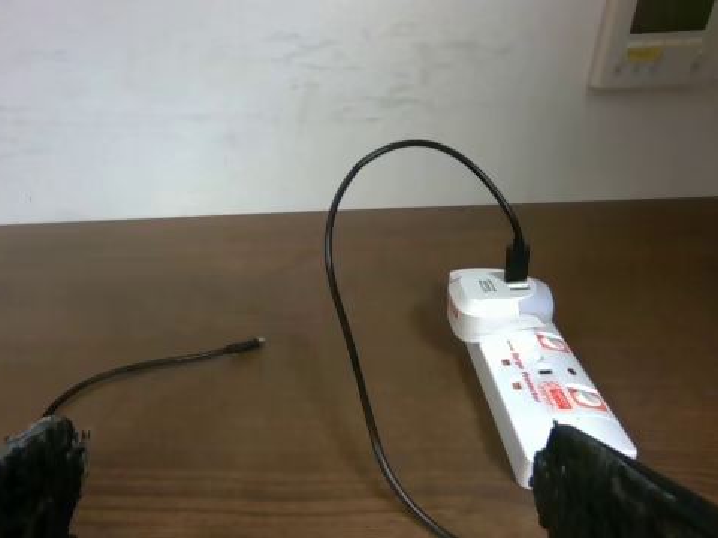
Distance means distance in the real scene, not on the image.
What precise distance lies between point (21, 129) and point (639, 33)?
0.722m

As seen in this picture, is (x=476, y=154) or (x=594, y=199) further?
(x=594, y=199)

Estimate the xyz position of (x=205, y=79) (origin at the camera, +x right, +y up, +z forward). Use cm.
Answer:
(-17.6, 21.7, 54.1)

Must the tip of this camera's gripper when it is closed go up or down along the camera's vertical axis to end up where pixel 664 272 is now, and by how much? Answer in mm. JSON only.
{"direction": "up", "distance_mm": 31}

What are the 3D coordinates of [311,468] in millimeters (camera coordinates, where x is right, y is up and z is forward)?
(-29, -122, 295)

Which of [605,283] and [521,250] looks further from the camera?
[605,283]

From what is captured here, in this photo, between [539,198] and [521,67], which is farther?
[539,198]

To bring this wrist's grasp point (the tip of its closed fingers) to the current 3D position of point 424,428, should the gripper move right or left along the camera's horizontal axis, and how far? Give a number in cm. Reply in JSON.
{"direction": "right", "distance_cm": 5.1}

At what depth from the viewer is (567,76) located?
0.587 m

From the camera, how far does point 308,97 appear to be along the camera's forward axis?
0.565 metres

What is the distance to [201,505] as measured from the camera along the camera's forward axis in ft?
0.885

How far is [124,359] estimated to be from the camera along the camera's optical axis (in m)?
0.377

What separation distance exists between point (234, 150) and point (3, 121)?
0.274m

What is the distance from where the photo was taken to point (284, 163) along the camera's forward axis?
601 millimetres

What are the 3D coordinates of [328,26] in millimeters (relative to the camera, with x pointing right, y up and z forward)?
(-34, 267, 530)

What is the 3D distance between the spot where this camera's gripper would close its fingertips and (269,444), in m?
0.234

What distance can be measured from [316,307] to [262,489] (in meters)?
0.193

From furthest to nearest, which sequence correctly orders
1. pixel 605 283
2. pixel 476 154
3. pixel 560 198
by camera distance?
pixel 560 198, pixel 476 154, pixel 605 283

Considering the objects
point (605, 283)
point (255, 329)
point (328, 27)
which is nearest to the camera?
point (255, 329)

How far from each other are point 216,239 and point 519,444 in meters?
0.406

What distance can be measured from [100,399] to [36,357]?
0.089 metres

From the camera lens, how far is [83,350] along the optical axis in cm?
38.5

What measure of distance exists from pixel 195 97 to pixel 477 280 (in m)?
0.393

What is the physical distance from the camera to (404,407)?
34.1 centimetres

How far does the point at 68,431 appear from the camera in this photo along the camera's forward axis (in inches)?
3.40

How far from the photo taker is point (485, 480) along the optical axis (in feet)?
0.953

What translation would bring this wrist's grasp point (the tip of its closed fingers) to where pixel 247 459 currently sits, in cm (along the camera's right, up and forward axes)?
(-6.1, -8.5, 20.5)
